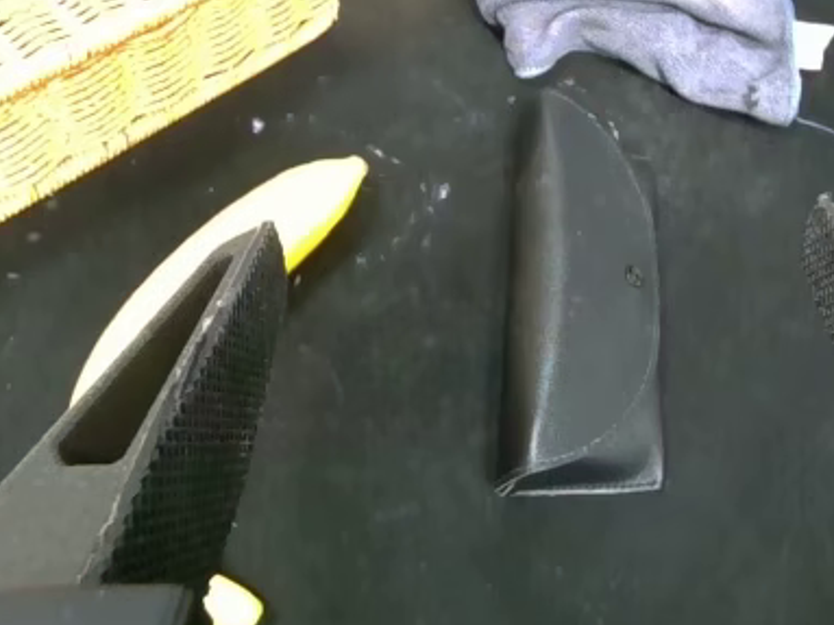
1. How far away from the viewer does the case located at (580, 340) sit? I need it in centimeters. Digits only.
27.5
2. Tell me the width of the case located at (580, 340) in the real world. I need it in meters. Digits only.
0.064
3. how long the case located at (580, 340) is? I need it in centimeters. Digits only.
16.9
